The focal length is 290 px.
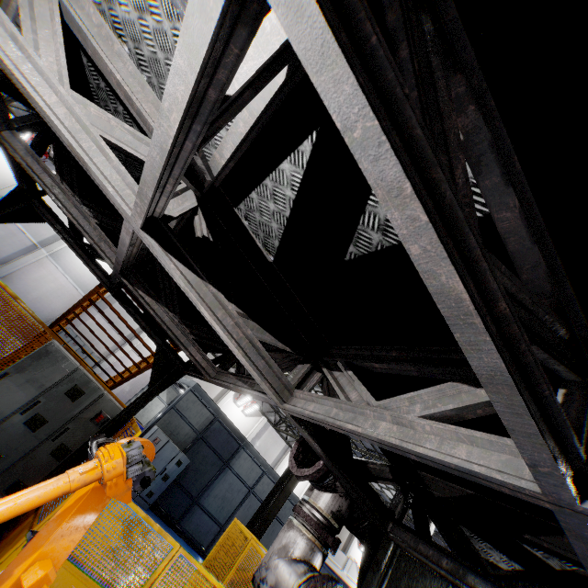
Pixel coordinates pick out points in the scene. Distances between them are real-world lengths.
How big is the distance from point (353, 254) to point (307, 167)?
0.66m

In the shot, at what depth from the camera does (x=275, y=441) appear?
2606cm

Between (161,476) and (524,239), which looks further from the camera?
(161,476)

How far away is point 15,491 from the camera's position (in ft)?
16.1

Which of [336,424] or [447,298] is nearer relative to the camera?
[447,298]

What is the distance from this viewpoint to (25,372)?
5266 mm

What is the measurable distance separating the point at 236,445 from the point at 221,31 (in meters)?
16.2

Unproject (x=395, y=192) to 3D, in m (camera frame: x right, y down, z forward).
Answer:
(0.26, -0.26, 0.76)

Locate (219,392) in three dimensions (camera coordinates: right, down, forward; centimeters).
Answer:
(-610, 804, 2394)

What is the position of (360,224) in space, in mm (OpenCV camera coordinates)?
(432, -450, 1908)

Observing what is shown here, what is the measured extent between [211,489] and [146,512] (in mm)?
2933

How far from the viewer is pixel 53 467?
5301 mm

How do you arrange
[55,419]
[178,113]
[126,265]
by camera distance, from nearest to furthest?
[178,113] < [126,265] < [55,419]

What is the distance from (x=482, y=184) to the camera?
116 centimetres

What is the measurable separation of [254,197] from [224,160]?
0.43m

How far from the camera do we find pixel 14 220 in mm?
4922

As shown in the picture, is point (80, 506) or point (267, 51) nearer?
point (267, 51)

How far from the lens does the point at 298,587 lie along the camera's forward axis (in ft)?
8.20

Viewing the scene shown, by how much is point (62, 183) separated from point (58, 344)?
3613 mm

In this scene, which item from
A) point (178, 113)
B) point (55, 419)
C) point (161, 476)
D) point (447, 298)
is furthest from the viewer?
point (161, 476)

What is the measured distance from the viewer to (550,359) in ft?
3.83

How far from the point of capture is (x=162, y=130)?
1.26m

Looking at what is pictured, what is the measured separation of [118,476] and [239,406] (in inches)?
938
